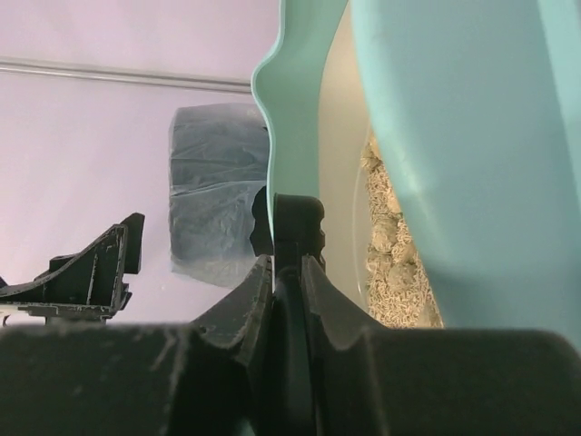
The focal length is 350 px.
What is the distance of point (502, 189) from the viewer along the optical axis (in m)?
0.125

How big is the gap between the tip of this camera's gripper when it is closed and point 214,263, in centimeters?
34.0

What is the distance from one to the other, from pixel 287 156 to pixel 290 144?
16 mm

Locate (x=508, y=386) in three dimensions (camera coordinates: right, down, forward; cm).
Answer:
(1.9, 1.4, 3.0)

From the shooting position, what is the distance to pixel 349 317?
8.2 cm

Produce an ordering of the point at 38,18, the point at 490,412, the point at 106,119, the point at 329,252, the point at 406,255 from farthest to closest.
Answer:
the point at 106,119 → the point at 38,18 → the point at 329,252 → the point at 406,255 → the point at 490,412

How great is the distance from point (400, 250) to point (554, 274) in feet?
0.816

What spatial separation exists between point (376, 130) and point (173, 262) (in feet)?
1.318

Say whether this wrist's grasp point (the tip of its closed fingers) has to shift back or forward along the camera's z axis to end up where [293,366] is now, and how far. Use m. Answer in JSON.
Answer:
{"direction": "back", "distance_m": 0.061}

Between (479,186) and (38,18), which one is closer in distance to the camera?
(479,186)

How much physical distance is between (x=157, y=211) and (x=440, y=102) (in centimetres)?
86.0

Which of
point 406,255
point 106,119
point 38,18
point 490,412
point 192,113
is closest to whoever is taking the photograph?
point 490,412

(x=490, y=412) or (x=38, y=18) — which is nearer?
(x=490, y=412)

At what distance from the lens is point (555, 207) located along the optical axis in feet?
0.405

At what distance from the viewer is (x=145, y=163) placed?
0.899 metres

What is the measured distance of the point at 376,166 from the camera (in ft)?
1.395

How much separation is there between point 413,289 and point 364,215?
5.15 inches

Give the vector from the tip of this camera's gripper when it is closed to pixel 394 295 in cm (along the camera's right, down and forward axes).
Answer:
(10.5, 5.8, 20.8)

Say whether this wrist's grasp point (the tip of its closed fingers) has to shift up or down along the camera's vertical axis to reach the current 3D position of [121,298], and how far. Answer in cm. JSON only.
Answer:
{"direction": "down", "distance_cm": 6.2}

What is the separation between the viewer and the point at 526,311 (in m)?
0.122

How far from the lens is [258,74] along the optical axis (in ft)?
1.293

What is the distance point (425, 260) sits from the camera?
0.133 m

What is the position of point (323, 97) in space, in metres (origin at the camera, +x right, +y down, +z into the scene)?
(0.040, -0.156, 0.448)

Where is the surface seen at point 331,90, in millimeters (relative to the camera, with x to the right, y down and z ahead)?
(50, -164, 445)

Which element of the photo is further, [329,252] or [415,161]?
[329,252]

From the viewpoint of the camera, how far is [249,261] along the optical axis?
49.0 cm

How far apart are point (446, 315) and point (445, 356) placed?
11.3 centimetres
